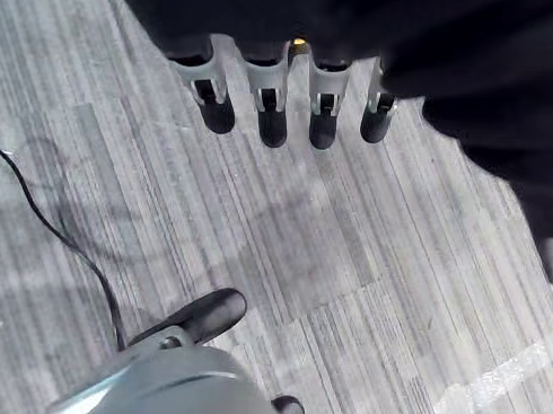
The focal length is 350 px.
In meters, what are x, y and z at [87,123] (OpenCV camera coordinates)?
(-0.327, -0.146, 0.660)

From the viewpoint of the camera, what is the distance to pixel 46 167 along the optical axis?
0.643m

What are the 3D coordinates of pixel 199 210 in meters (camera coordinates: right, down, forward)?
(-0.136, 0.007, 0.656)

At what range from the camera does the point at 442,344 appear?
2.178 ft

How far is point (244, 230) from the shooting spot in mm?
659

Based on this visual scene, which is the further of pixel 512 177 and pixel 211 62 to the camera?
pixel 211 62

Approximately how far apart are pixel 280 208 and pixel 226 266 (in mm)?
145

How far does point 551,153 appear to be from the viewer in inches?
2.22

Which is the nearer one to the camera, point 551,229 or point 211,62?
point 551,229

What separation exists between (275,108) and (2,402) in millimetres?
672

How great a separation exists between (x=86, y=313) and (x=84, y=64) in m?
0.435

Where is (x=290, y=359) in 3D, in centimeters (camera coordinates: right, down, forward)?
(2.8, 27.4, 63.4)

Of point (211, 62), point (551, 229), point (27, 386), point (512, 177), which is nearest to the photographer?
point (512, 177)

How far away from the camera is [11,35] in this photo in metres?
0.668

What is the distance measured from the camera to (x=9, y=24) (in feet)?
2.200

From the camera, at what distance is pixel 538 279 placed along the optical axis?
2.307 feet

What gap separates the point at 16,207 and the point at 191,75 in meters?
0.623

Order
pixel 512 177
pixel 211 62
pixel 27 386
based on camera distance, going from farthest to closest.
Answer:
pixel 27 386 → pixel 211 62 → pixel 512 177

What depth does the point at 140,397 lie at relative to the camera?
230 millimetres

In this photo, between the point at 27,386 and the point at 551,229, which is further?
the point at 27,386

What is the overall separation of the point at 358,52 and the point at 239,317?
0.562 m

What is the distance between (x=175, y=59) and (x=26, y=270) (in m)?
0.618

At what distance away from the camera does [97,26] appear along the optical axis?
0.688 metres
